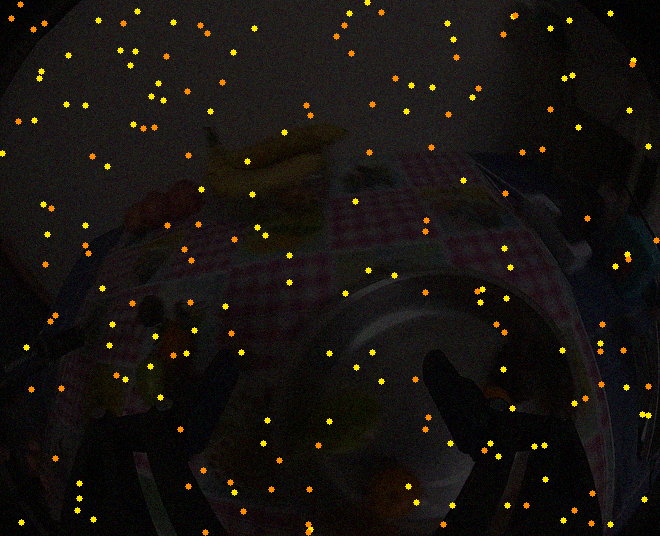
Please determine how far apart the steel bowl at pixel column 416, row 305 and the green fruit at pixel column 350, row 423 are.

114 mm.

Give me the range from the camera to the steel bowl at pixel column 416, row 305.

208 mm.

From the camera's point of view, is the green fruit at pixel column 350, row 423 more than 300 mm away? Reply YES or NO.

NO.

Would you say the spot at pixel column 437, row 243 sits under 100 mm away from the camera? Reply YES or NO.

NO.

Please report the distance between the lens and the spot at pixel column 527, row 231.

231 mm.

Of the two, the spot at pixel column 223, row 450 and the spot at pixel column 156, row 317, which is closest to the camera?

The spot at pixel column 223, row 450.

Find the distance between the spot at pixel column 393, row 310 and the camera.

209 mm.

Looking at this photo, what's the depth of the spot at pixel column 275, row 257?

283 mm.

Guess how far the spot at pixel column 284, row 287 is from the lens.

255 mm.

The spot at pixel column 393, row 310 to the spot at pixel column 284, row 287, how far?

111 mm.

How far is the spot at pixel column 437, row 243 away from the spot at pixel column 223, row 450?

285 mm.

